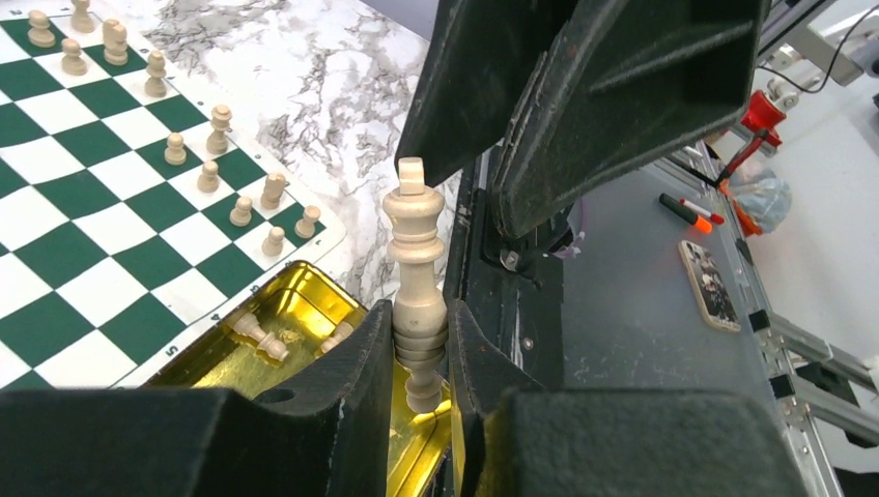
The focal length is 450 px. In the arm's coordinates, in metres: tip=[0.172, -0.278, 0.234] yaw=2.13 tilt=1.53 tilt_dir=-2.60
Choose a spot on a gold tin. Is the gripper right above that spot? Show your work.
Gold tin: pixel (301, 304)
Where the gripper would land: (421, 310)
Gap right in the picture ≈ -0.015 m
Gap up in the picture ≈ 0.111 m
Picture right, in the arm's axes = (cos(yaw), sin(yaw)) = (cos(2.13), sin(2.13)) = (-0.531, 0.848)
Picture up, in the arm's axes = (-sin(yaw), cos(yaw)) = (-0.848, -0.531)
Move = gap right × picture right + gap up × picture up = -0.015 × (-0.531, 0.848) + 0.111 × (-0.848, -0.531) = (-0.086, -0.072) m
Goal = tip + move = (0.172, -0.278) + (-0.086, -0.072) = (0.086, -0.350) m
Distance to move = √((-0.086)² + (-0.072)²) = 0.112 m
Lined up (within 0.02 m)? 0.112 ≥ 0.02, so no
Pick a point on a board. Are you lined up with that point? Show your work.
Board: pixel (130, 263)
Where the gripper would land: (421, 310)
Gap right in the picture ≈ -0.137 m
Gap up in the picture ≈ 0.113 m
Picture right, in the arm's axes = (cos(yaw), sin(yaw)) = (cos(2.13), sin(2.13)) = (-0.531, 0.848)
Picture up, in the arm's axes = (-sin(yaw), cos(yaw)) = (-0.848, -0.531)
Move = gap right × picture right + gap up × picture up = -0.137 × (-0.531, 0.848) + 0.113 × (-0.848, -0.531) = (-0.023, -0.176) m
Goal = tip + move = (0.172, -0.278) + (-0.023, -0.176) = (0.149, -0.454) m
Distance to move = √((-0.023)² + (-0.176)²) = 0.177 m
Lined up (within 0.02 m)? 0.177 ≥ 0.02, so no
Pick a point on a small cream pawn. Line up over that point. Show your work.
Small cream pawn: pixel (239, 216)
Where the gripper would land: (421, 310)
Gap right in the picture ≈ -0.079 m
Gap up in the picture ≈ 0.175 m
Picture right, in the arm's axes = (cos(yaw), sin(yaw)) = (cos(2.13), sin(2.13)) = (-0.531, 0.848)
Picture up, in the arm's axes = (-sin(yaw), cos(yaw)) = (-0.848, -0.531)
Move = gap right × picture right + gap up × picture up = -0.079 × (-0.531, 0.848) + 0.175 × (-0.848, -0.531) = (-0.106, -0.160) m
Goal = tip + move = (0.172, -0.278) + (-0.106, -0.160) = (0.066, -0.438) m
Distance to move = √((-0.106)² + (-0.160)²) = 0.192 m
Lined up before moving (within 0.02 m)? 0.192 ≥ 0.02, so no
